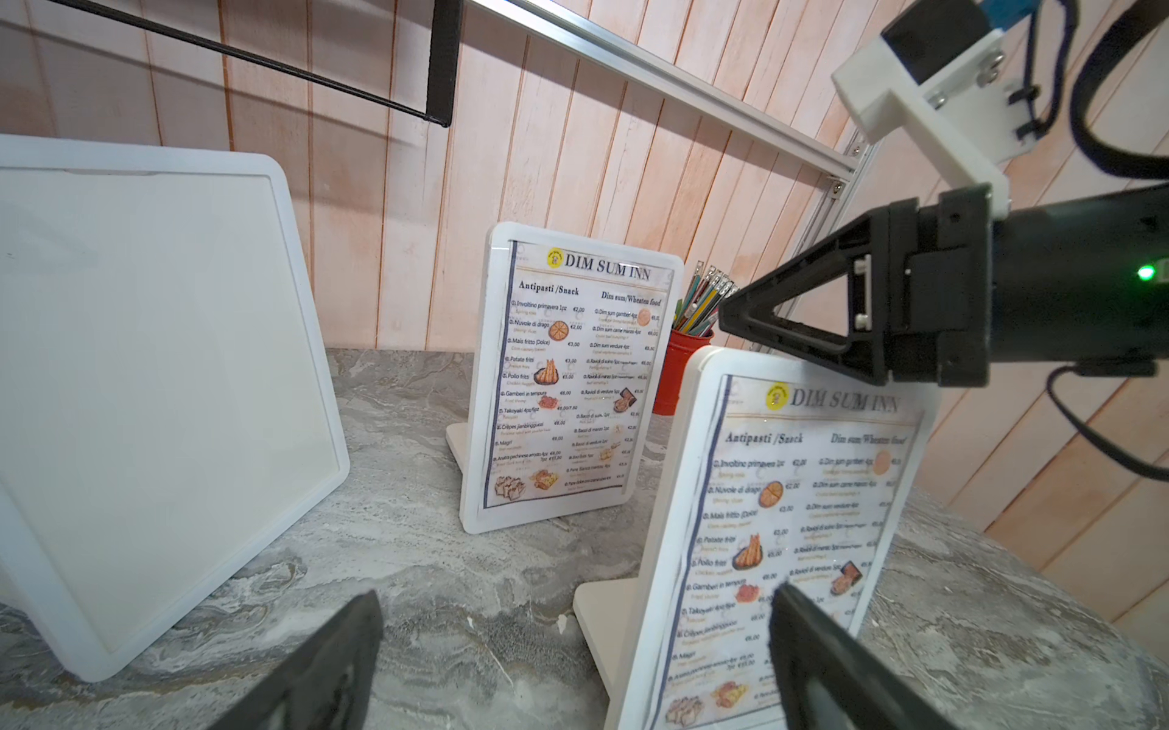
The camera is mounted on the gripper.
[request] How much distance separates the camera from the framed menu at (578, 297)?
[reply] 28.4 centimetres
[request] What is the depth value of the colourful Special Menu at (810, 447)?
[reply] 20.0 centimetres
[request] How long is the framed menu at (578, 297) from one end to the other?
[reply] 21.1 centimetres
